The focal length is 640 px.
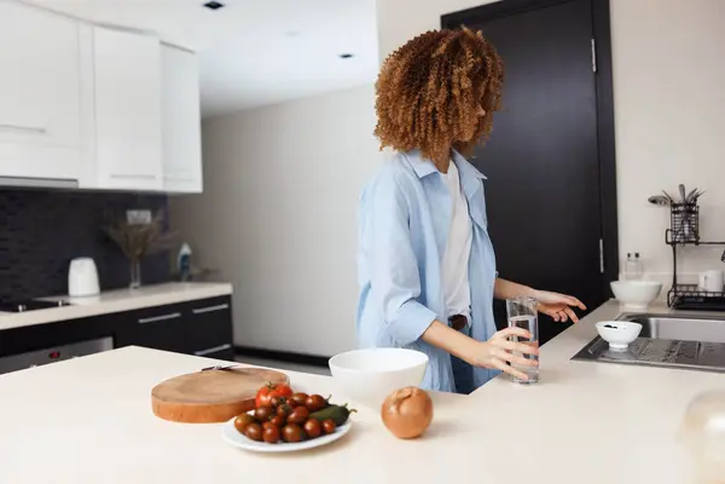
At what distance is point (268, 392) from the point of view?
3.60 ft

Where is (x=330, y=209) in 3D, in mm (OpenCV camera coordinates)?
(-271, -271, 5379)

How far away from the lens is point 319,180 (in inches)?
214

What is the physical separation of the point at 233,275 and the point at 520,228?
3991mm

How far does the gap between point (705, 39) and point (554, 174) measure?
703 mm

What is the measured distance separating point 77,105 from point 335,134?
2.43m

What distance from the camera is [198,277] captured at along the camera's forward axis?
6.26 m

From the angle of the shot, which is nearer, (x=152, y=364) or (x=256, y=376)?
(x=256, y=376)

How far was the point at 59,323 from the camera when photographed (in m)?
2.90

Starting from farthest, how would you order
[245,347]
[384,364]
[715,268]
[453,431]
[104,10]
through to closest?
[245,347] → [104,10] → [715,268] → [384,364] → [453,431]

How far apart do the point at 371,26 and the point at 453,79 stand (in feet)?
7.66

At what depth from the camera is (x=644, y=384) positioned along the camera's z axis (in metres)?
1.28

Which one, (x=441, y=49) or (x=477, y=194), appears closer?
(x=441, y=49)

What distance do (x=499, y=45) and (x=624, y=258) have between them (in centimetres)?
101

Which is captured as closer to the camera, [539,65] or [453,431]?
[453,431]

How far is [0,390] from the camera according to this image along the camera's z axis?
4.72 feet

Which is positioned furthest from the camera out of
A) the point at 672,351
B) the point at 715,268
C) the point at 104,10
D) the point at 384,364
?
the point at 104,10

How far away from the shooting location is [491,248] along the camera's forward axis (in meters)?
1.66

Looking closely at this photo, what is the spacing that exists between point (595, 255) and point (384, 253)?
4.74 ft

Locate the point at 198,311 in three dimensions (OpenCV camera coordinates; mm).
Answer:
(-939, 399, 3652)

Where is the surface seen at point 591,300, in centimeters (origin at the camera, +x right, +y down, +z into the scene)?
(90, 23, 251)

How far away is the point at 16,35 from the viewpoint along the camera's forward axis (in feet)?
9.61

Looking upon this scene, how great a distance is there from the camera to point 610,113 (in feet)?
8.04
